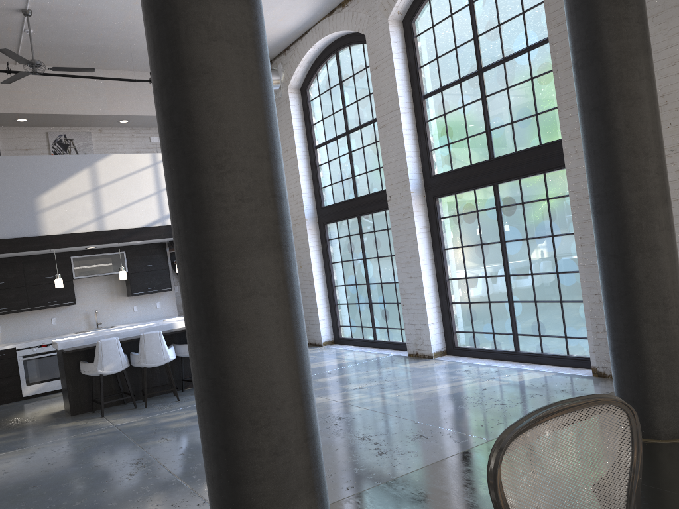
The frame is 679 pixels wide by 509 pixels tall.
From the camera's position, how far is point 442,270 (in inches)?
321

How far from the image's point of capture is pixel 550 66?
641 cm

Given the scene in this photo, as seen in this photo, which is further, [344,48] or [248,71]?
[344,48]

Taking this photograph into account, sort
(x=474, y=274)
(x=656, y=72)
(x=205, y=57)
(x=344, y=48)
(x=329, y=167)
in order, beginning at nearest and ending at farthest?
(x=205, y=57) < (x=656, y=72) < (x=474, y=274) < (x=344, y=48) < (x=329, y=167)

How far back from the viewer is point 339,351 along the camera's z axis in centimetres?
986

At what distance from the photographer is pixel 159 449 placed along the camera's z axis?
216 inches

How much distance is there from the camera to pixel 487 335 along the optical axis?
25.2 ft

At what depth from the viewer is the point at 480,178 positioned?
7.37 metres

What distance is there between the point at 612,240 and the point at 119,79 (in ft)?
26.3

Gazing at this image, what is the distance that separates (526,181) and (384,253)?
2990 millimetres

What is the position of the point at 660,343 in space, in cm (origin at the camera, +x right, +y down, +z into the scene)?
(221, 55, 404)

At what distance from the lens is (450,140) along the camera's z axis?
25.7ft

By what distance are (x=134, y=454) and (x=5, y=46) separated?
693 centimetres

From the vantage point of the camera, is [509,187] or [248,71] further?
[509,187]

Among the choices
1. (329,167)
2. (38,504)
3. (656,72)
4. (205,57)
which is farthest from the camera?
(329,167)

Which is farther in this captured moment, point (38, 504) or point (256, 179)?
point (38, 504)

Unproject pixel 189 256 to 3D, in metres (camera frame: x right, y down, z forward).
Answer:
(-0.62, -0.03, 2.43)

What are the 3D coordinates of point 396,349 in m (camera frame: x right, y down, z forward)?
(0.89, 1.36, 9.27)

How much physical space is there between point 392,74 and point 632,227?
490 centimetres

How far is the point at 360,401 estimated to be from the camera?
6.28 m

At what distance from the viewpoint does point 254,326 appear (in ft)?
7.87

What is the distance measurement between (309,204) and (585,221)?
573cm

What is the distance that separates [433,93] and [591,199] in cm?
411
